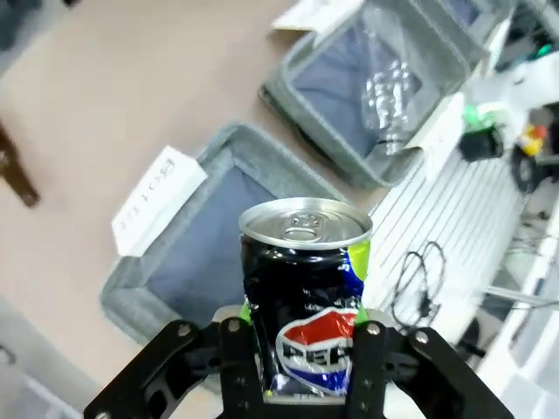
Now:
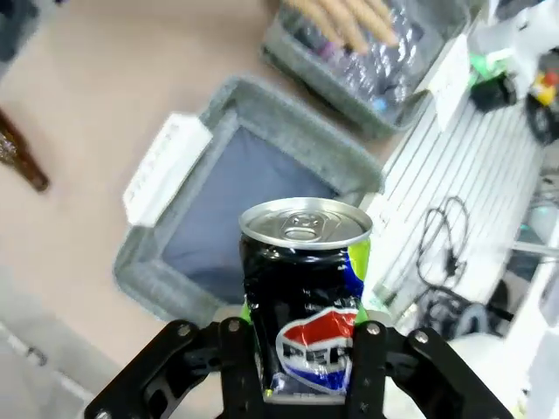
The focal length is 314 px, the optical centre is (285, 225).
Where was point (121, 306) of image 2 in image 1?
[104, 330]
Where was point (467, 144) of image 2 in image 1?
[450, 191]
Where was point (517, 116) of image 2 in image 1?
[501, 166]
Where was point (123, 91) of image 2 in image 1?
[120, 114]
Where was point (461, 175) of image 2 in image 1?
[442, 221]
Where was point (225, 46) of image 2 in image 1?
[226, 80]
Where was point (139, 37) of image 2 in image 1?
[141, 60]
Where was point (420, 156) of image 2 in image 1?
[404, 202]
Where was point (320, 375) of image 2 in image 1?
moved
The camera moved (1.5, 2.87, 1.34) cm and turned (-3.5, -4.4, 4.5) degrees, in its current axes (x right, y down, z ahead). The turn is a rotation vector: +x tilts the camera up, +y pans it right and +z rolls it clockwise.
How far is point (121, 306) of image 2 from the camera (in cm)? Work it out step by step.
Match in image 1: (104, 330)
Lens distortion: too large to triangulate
Depth by eye ≈ 40.0 cm
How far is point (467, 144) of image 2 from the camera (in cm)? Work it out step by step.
Match in image 1: (450, 191)
Lens distortion: too large to triangulate
Depth by eye ≈ 55.6 cm
